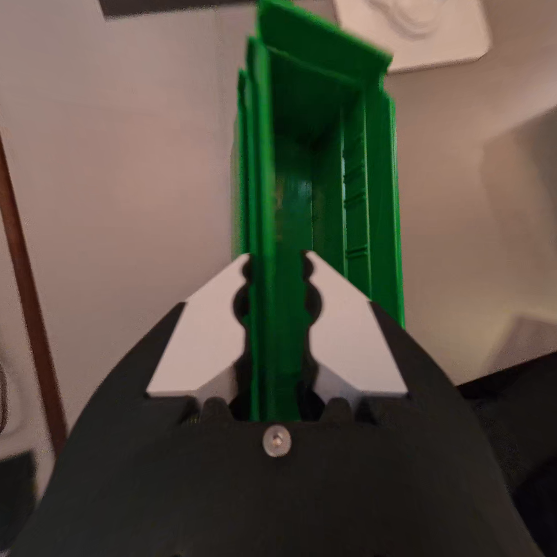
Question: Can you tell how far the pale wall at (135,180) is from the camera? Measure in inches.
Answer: Approx. 11.3 inches.

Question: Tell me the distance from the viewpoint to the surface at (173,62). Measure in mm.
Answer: Approx. 301 millimeters.

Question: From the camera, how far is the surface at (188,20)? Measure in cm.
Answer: Approx. 30.5 centimeters.

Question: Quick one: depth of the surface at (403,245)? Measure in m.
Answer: Approx. 0.326 meters.

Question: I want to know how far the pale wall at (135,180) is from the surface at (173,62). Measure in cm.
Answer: Approx. 16.4 centimeters.

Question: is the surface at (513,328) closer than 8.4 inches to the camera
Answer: No.

